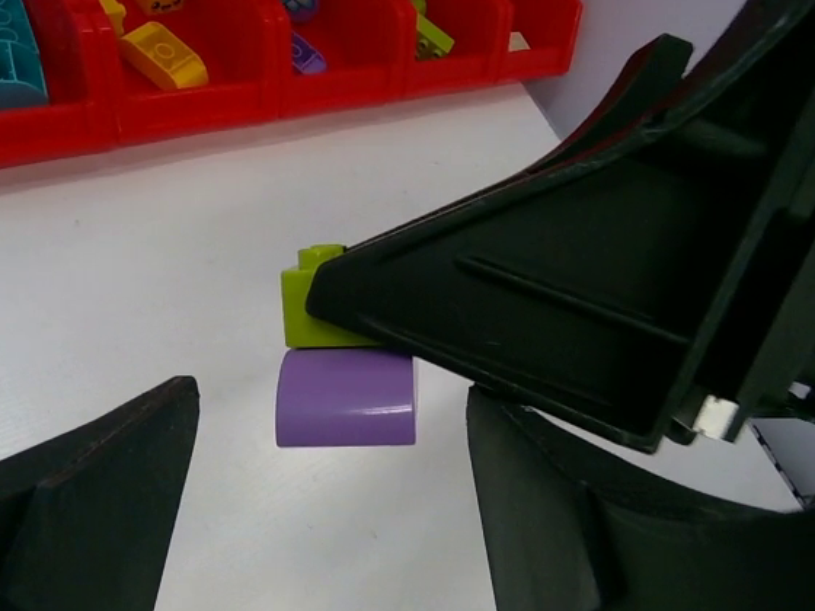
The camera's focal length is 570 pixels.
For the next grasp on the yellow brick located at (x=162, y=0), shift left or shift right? left
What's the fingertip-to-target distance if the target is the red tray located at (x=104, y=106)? ~11.0 inches
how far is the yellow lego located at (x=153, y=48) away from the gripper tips ~14.1 inches
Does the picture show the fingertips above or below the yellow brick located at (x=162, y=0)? below
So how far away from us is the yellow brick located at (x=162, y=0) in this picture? ~16.8 inches
